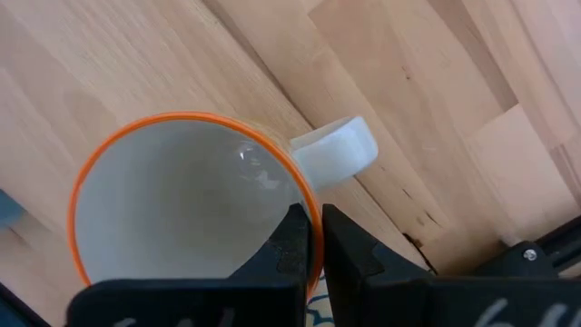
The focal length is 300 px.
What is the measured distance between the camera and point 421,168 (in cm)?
24.4

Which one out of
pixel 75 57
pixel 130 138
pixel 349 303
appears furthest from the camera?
pixel 75 57

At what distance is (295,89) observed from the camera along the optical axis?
230mm

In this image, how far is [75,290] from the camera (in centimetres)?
28.5

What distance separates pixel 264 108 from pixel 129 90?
9.1 centimetres

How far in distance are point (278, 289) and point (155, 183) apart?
0.115 m

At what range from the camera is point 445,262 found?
0.874 feet

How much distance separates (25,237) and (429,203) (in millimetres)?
370

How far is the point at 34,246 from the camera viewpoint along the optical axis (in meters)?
0.274

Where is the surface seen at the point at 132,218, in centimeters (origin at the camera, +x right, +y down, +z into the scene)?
(-6.7, 2.3, 12.6)

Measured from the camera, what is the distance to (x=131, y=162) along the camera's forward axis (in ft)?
0.393

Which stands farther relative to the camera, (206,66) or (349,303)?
(206,66)

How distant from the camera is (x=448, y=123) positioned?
23.4 centimetres

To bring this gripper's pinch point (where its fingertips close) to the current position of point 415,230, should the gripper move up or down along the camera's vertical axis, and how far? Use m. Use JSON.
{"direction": "down", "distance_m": 0.040}

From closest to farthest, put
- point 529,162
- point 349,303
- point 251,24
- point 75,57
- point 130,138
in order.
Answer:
point 349,303
point 130,138
point 75,57
point 251,24
point 529,162

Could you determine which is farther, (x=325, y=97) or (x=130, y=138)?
(x=325, y=97)

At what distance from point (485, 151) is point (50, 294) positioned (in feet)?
1.394

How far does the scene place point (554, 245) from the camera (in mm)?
251

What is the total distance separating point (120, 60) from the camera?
0.188 m

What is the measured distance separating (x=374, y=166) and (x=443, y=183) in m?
0.061

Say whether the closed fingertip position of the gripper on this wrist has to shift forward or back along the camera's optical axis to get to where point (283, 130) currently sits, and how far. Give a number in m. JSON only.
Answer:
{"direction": "forward", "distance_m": 0.099}

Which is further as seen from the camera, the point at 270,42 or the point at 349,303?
the point at 270,42

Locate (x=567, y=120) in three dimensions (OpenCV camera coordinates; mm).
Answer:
(225, -35, 232)

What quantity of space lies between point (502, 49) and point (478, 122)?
0.182ft

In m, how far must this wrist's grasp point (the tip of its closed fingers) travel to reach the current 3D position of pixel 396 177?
0.160

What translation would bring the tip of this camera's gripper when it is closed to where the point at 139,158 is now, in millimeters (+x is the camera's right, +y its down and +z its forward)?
(-72, -21, 13)

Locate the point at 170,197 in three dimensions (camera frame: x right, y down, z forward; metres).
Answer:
(-0.056, 0.016, 0.141)
